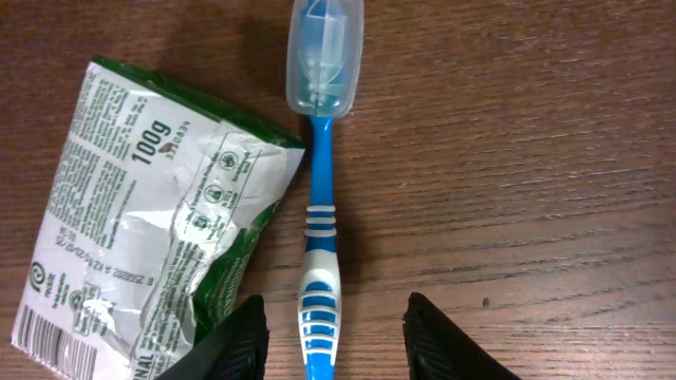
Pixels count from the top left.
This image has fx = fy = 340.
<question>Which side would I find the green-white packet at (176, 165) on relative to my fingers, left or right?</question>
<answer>In the photo, the green-white packet at (176, 165) is found to the left of the gripper.</answer>
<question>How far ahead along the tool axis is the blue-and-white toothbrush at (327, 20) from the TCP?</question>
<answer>Along the tool axis, the blue-and-white toothbrush at (327, 20) sits beyond the tool tip by 1 in.</answer>
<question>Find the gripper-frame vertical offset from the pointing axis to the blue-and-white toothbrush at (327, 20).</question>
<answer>The TCP, moving up or down in the gripper frame to center on the blue-and-white toothbrush at (327, 20), needs to go 3 in up.</answer>
